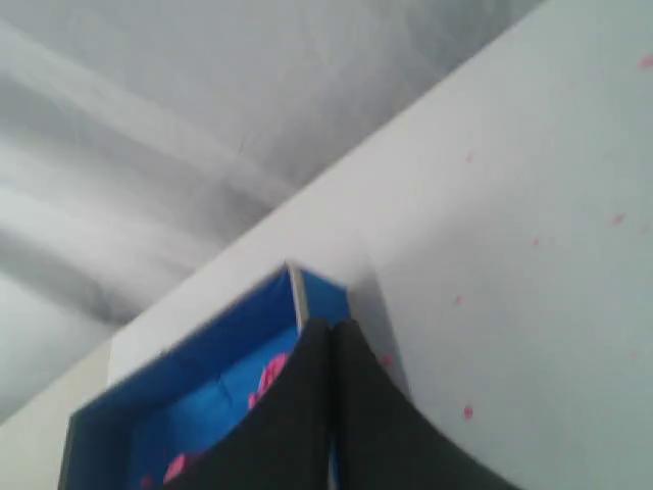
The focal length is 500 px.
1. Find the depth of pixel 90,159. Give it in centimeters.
Its depth is about 67.3 cm.
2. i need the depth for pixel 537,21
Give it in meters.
Estimated at 0.531 m.
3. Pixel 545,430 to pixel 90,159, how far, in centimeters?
~60.9 cm
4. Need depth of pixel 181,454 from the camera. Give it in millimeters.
The depth is 577 mm.
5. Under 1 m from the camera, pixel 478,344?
yes
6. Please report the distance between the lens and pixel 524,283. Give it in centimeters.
It's roughly 40.4 cm from the lens.
